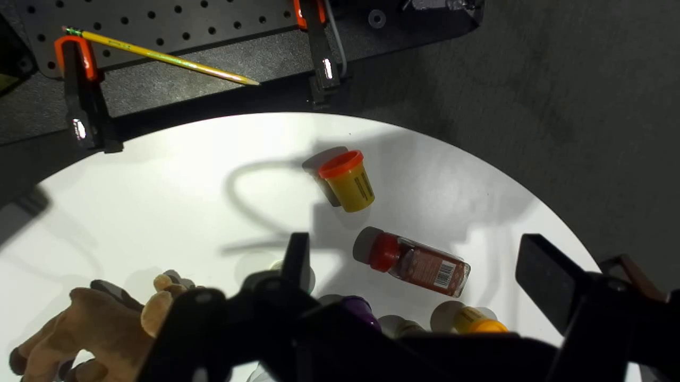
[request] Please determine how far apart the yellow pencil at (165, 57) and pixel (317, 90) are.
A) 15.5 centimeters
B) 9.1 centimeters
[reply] A
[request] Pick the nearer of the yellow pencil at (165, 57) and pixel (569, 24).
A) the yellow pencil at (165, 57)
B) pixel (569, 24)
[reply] A
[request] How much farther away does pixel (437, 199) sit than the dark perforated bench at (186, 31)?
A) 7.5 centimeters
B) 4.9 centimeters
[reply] A
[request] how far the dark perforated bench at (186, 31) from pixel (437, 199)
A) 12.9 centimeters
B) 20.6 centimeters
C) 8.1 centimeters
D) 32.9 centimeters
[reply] D
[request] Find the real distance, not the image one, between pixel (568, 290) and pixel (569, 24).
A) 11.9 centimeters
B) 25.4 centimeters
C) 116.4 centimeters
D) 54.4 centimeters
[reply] C
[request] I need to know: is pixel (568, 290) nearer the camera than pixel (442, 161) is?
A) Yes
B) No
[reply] A
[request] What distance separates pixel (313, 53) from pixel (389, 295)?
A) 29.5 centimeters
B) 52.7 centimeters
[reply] A
